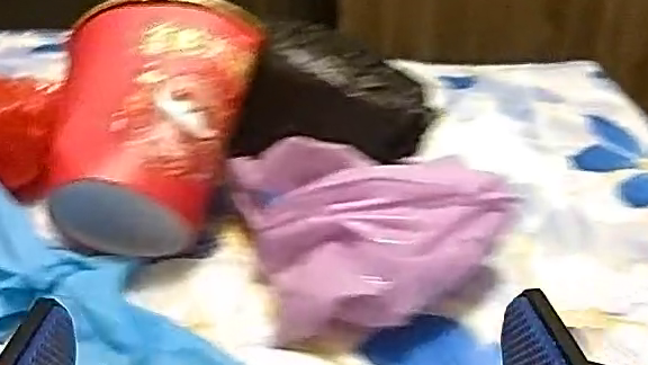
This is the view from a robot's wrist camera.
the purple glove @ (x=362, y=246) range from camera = 20.1 centimetres
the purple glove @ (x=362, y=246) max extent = 8.8 centimetres
